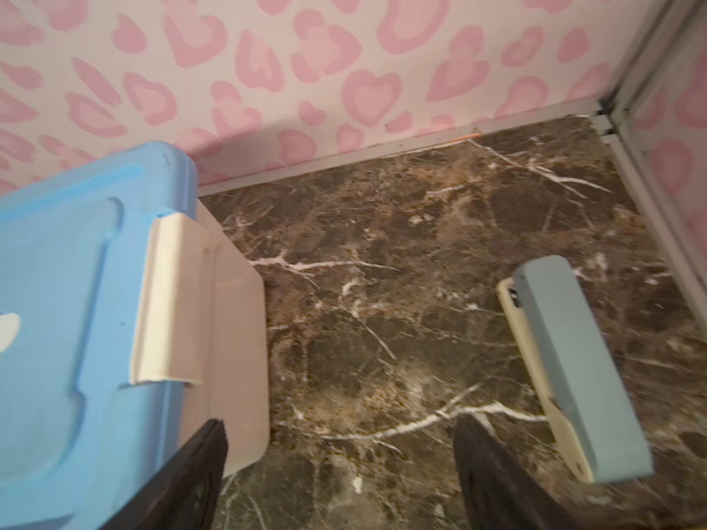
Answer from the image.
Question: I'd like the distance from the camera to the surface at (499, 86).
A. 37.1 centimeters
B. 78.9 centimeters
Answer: A

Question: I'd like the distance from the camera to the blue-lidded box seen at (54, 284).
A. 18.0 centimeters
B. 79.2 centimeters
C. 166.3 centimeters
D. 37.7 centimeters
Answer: A

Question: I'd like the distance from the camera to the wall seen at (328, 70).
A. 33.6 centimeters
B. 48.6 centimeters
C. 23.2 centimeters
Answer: A

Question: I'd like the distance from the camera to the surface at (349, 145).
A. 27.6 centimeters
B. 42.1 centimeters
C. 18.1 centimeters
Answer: B

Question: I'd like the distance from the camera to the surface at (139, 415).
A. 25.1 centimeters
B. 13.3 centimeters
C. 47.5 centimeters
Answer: B

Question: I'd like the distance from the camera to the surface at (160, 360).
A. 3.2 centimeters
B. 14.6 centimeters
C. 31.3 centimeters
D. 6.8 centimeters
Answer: B

